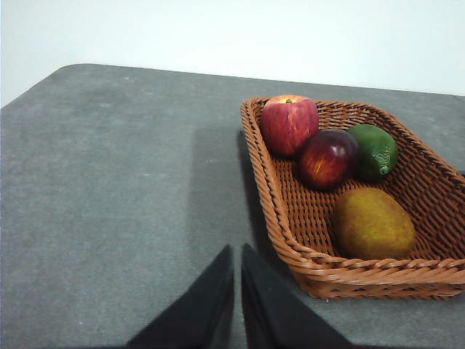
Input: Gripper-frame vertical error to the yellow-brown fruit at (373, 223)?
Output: down: 0.055 m
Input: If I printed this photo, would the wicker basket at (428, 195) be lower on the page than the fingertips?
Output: no
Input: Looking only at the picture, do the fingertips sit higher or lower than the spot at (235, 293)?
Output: higher
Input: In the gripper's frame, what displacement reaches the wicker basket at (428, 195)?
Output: right: 0.184 m; down: 0.061 m; forward: 0.190 m
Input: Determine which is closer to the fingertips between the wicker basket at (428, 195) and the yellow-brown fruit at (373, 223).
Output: the yellow-brown fruit
